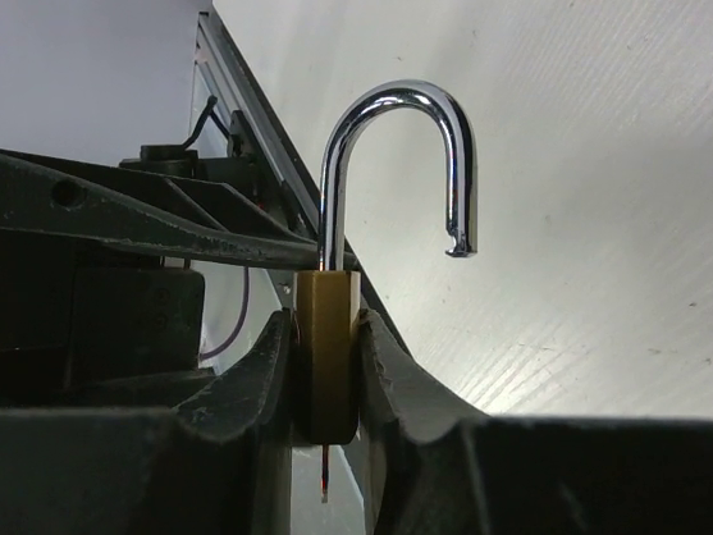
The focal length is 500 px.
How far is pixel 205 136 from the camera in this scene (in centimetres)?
72.4

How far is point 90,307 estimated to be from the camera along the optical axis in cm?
16.4

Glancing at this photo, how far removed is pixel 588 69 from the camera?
0.209 m

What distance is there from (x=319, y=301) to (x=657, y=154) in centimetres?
15.3

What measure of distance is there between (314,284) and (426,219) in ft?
0.701

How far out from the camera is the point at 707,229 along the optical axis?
0.180 m

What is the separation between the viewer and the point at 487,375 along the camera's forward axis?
288 millimetres

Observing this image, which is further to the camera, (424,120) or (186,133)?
(186,133)

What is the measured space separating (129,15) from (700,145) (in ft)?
2.326

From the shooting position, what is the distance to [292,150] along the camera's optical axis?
0.483 m

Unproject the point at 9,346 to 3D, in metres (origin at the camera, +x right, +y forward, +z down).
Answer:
(-0.106, 0.147, 0.024)

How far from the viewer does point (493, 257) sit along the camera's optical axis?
0.271 metres

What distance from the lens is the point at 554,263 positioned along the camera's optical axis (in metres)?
0.237

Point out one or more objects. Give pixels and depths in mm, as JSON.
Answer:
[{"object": "brass padlock", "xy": [327, 306], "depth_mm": 111}]

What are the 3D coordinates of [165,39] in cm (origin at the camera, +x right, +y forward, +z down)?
(-27.5, 70.1, -33.0)

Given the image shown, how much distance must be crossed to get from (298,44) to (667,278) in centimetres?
35.8

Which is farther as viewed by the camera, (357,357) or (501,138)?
(501,138)

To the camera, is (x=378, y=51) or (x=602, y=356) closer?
(x=602, y=356)
